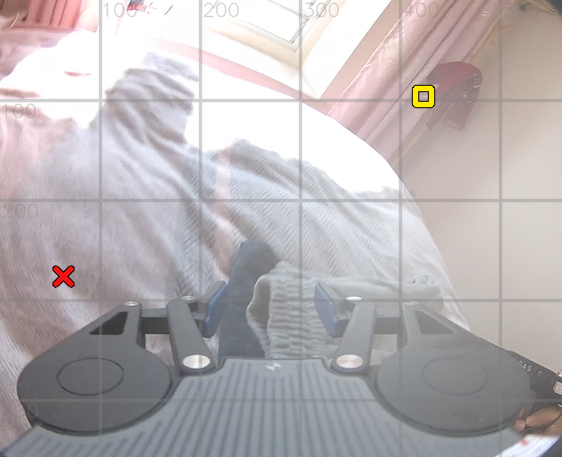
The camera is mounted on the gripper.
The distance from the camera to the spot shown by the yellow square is 118.2 cm.
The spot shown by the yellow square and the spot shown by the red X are 165.2 cm apart.
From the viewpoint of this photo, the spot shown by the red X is 18.4 cm away.
